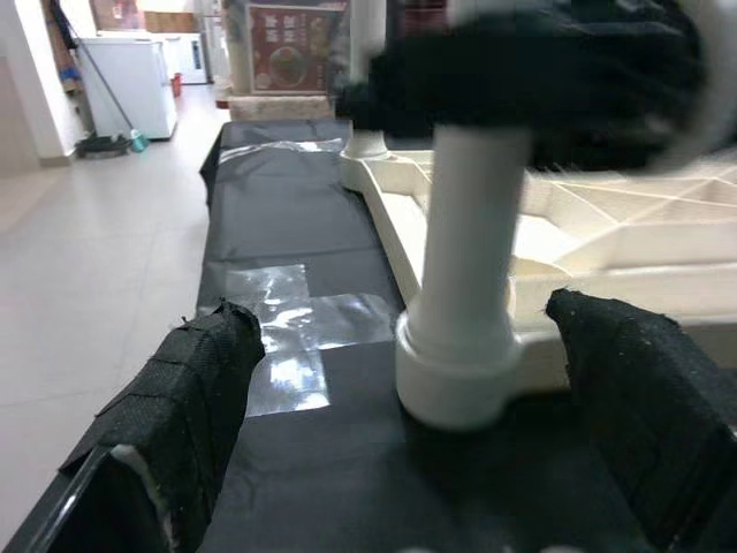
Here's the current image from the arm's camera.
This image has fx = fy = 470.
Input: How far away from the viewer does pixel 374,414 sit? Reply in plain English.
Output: Depth: 0.217 m.
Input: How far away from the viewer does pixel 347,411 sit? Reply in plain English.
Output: Depth: 0.219 m.
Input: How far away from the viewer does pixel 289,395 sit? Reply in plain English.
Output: Depth: 0.228 m.
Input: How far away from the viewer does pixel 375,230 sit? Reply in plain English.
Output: Depth: 0.408 m.
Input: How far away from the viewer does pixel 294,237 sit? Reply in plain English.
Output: Depth: 0.394 m.
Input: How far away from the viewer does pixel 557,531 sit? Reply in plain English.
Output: Depth: 0.166 m.
